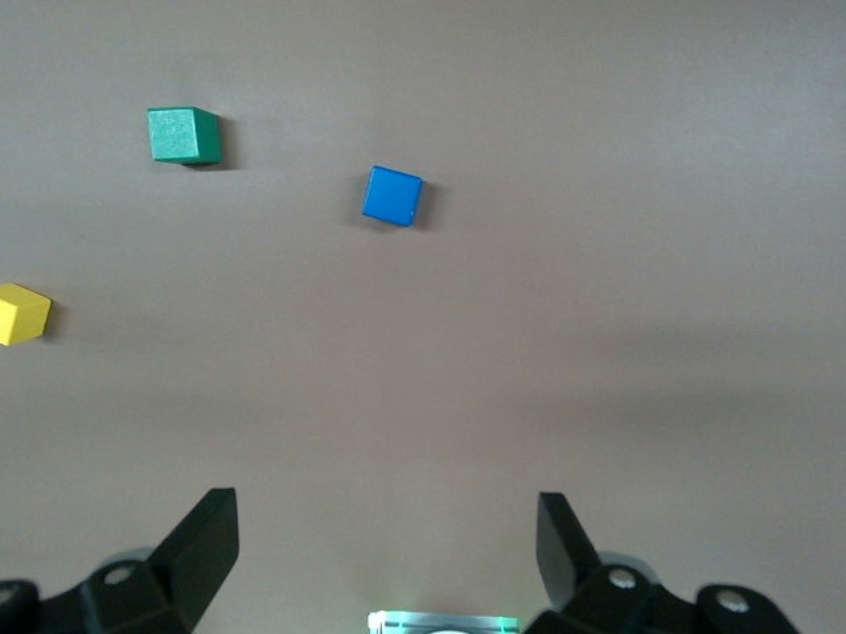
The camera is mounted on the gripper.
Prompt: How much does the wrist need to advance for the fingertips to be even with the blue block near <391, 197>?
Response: 0.340 meters.

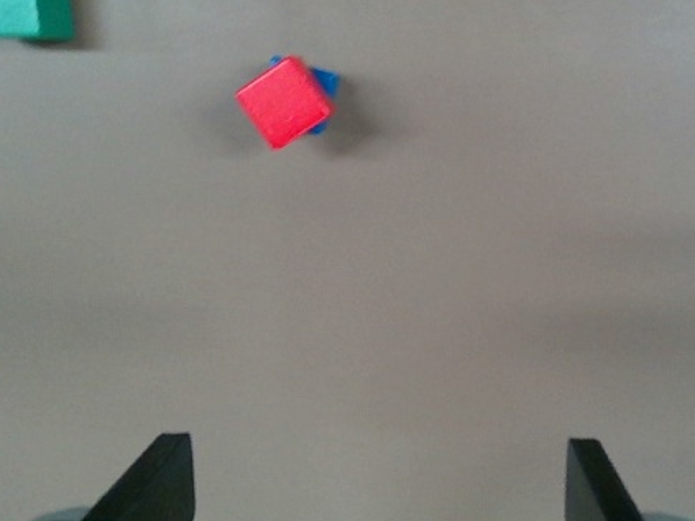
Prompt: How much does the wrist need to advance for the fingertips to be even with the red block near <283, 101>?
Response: 0.302 meters.

